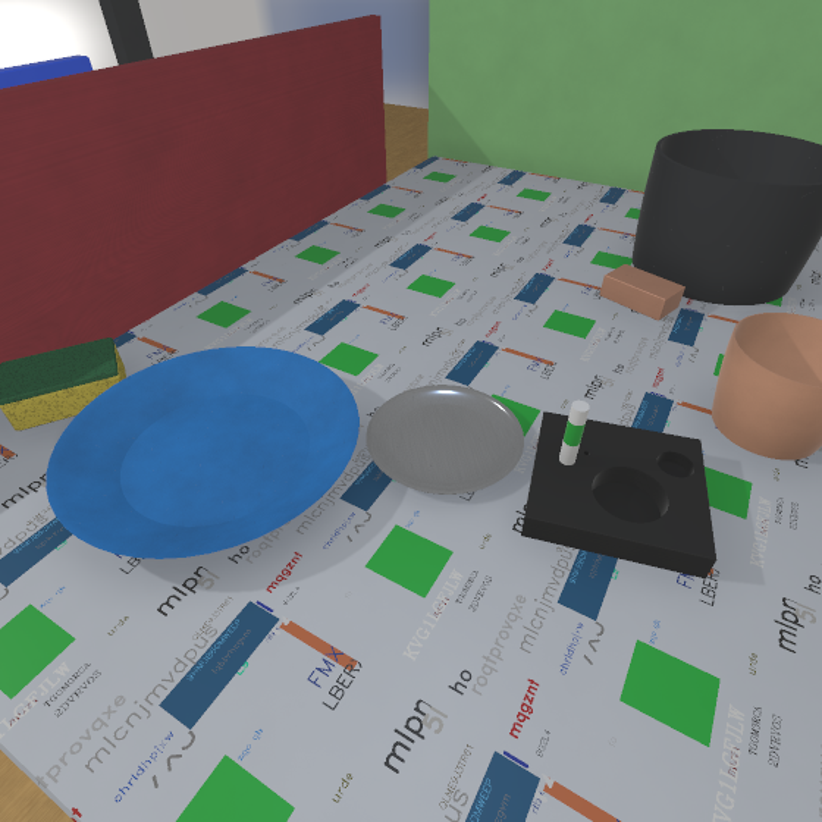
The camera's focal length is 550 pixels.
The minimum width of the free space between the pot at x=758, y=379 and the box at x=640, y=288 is 12.6 centimeters.
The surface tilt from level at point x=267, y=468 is 0 deg.
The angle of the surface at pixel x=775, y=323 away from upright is 3 deg.
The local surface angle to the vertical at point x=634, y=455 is 90 deg.
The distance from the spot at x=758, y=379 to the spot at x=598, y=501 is 15.5 centimeters.
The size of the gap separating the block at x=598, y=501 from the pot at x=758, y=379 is 4.1 centimeters.
